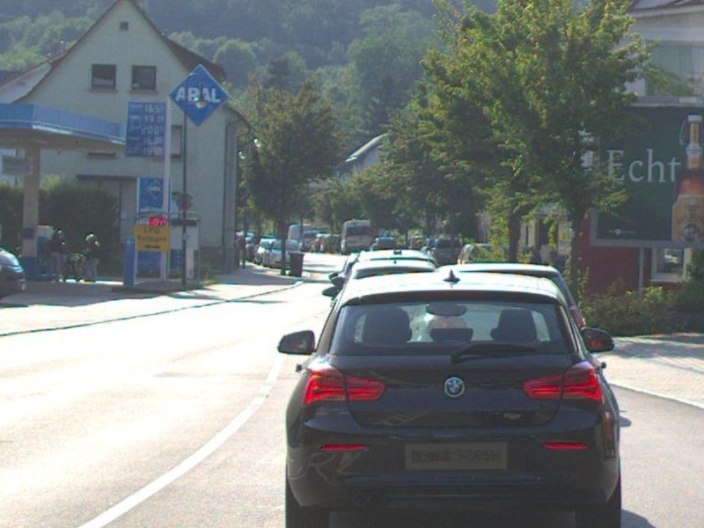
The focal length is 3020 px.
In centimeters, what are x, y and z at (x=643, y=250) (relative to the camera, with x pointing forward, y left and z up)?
(6288, -609, 29)

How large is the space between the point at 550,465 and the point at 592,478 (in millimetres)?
222

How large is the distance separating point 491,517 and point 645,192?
42.3 meters

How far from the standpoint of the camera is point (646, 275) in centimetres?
6293

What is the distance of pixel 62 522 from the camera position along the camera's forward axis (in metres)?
17.4

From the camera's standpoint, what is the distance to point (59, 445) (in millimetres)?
23962

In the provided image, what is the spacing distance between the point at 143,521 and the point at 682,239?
131 ft

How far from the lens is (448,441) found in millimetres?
14642

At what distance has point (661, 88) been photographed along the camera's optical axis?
206 feet

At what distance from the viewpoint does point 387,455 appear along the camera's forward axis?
1491 cm

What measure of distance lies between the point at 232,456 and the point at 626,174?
1354 inches

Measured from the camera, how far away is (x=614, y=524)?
15266mm

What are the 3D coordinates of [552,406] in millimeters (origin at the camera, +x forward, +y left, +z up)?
(14899, -988, -699)

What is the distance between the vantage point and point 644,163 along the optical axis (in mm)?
56788

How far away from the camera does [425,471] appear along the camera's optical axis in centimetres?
1458

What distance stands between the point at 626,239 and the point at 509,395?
42018 mm

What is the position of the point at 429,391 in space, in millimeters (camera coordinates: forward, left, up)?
(15012, -386, -630)
